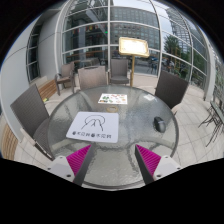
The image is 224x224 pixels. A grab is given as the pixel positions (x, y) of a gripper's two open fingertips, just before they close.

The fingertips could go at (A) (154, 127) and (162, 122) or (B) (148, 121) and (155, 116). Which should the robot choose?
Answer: A

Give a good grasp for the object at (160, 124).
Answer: [[153, 123], [166, 130]]

